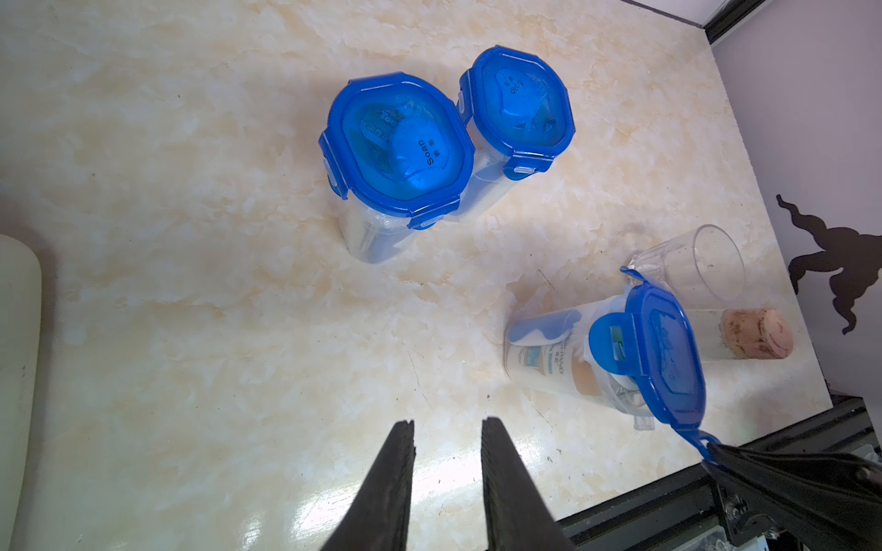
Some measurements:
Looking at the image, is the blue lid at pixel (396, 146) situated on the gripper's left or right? Left
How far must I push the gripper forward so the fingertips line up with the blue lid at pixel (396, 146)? 0.120 m
